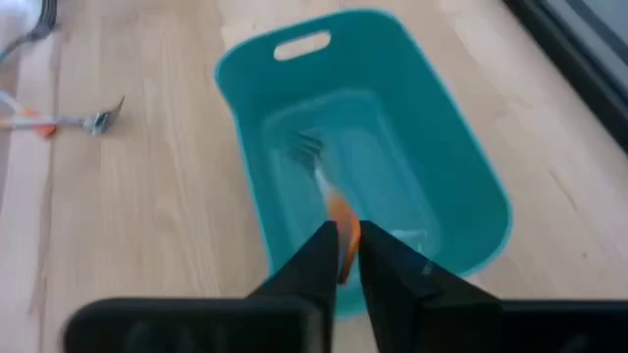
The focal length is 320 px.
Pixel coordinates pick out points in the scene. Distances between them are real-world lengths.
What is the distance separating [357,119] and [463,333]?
0.26 meters

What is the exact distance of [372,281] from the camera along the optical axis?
87 mm

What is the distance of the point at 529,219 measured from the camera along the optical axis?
24.7 cm

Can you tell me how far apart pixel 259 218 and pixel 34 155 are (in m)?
0.27

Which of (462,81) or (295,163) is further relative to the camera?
(462,81)

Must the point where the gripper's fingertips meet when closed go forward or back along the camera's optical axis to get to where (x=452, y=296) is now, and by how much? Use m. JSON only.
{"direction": "back", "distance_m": 0.050}

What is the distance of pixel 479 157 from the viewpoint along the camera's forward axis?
18.8 cm

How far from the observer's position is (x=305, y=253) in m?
0.08

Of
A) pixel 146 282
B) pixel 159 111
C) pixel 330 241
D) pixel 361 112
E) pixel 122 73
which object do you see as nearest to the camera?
pixel 330 241

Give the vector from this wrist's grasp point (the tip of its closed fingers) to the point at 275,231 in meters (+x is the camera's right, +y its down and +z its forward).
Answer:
(-0.041, 0.020, 0.124)

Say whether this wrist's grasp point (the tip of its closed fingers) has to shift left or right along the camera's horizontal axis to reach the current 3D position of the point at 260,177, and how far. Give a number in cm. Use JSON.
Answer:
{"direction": "left", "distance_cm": 5.5}

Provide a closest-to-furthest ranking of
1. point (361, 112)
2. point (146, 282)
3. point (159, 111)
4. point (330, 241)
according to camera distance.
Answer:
1. point (330, 241)
2. point (146, 282)
3. point (361, 112)
4. point (159, 111)

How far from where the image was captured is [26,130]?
1.084 feet

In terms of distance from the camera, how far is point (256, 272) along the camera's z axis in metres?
0.25

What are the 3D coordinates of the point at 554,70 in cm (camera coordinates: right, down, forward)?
(22.6, -10.3, 30.1)

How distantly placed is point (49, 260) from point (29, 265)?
0.02 m

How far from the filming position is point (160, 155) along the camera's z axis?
11.91 inches

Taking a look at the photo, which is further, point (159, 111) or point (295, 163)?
point (159, 111)

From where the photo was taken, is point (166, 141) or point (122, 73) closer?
point (166, 141)

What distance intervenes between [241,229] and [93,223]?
0.14 metres

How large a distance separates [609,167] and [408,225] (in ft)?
0.56

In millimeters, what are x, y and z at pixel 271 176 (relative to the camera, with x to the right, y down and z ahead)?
(-39, -1, 274)

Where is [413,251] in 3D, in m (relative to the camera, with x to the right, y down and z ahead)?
(0.024, 0.018, 0.081)

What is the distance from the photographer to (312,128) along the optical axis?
29.5cm

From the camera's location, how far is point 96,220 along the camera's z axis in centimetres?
28.1

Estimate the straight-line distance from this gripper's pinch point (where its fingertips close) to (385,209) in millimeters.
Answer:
155

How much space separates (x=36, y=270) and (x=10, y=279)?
0.071ft
